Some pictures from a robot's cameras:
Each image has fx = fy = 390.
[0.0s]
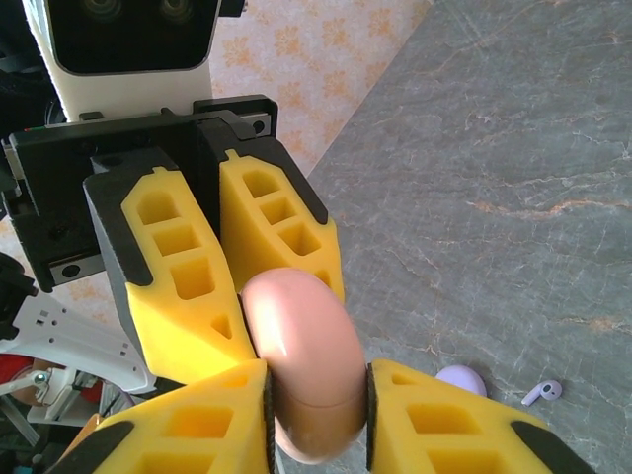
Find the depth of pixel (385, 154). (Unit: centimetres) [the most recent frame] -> I'd say 59.5 centimetres.
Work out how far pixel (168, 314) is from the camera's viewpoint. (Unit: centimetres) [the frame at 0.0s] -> 9.1 centimetres.
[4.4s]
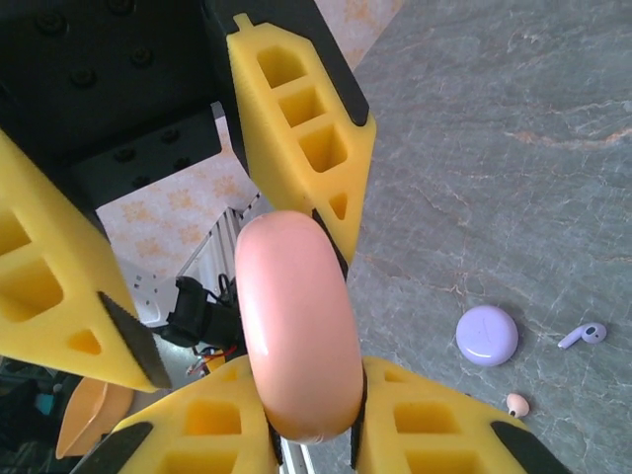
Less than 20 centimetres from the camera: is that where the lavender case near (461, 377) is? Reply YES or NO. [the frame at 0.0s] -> NO
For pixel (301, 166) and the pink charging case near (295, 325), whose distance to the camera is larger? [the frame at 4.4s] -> Pixel (301, 166) is more distant.
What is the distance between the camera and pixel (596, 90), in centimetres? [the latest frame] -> Maybe 34.0 centimetres.
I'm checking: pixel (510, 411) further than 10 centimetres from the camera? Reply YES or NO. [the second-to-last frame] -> NO
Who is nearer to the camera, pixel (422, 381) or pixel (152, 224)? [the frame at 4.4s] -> Closer: pixel (422, 381)
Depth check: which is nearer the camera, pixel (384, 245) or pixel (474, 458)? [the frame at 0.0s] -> Pixel (474, 458) is closer to the camera.
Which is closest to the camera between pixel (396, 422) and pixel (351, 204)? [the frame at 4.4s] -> Pixel (396, 422), it seems.
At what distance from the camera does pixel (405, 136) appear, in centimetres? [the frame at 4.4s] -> 50.5 centimetres or so.
